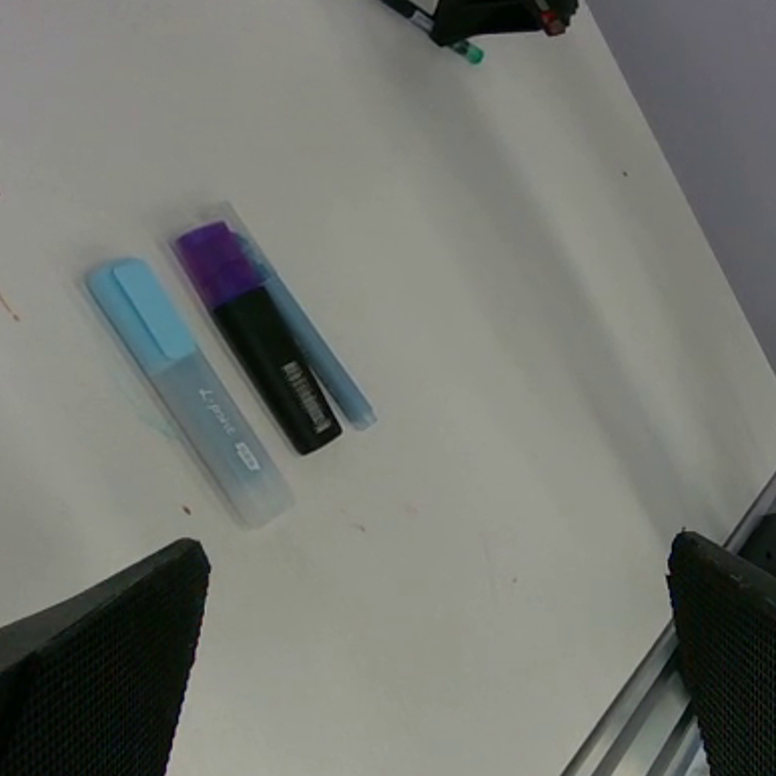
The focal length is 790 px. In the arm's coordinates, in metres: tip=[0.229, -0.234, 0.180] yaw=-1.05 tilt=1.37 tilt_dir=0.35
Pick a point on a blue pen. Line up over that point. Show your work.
Blue pen: at (129, 291)
Spot straight below the gripper: (120, 670)
Gap right in the picture ≈ -0.026 m
Gap up in the picture ≈ 0.136 m
Picture right, in the arm's axes = (cos(yaw), sin(yaw)) = (cos(-1.05), sin(-1.05)) = (0.498, -0.867)
Picture up, in the arm's axes = (-sin(yaw), cos(yaw)) = (0.867, 0.498)
Move = gap right * picture right + gap up * picture up = -0.026 * (0.498, -0.867) + 0.136 * (0.867, 0.498) = (0.105, 0.090) m
Goal = tip + move = (0.229, -0.234) + (0.105, 0.090) = (0.334, -0.144) m
Length of the move = sqrt(0.105^2 + 0.090^2) = 0.138 m
Lined up before the move (within 0.02 m)? 0.138 >= 0.02, so no
